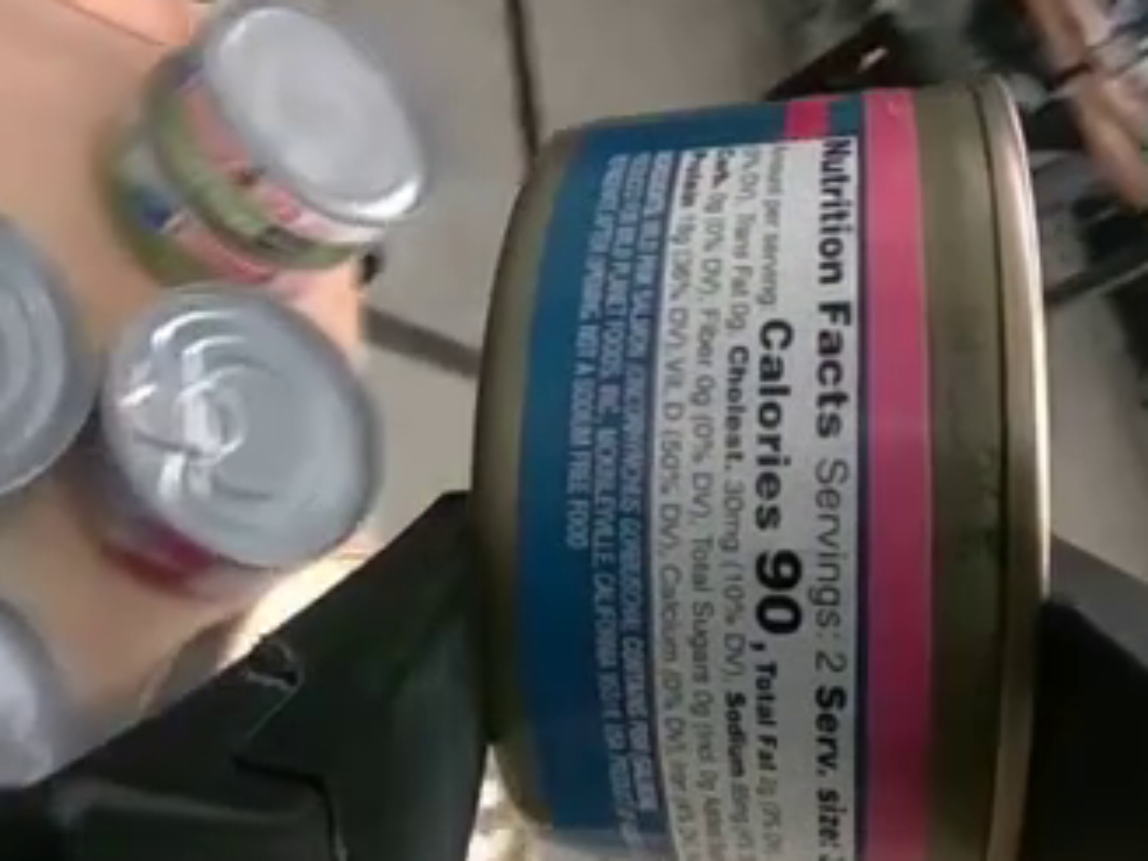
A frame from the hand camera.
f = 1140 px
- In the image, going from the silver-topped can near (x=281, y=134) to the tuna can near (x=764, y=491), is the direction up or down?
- down
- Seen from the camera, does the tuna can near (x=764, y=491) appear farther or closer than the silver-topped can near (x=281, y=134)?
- closer
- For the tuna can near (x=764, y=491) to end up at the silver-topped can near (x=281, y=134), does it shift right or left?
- left
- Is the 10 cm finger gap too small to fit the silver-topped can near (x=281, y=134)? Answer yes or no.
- no
